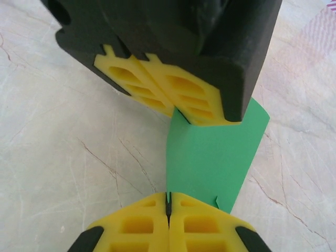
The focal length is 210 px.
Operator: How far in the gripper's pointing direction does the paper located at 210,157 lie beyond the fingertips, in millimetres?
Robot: 47
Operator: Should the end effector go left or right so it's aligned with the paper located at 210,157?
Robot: right
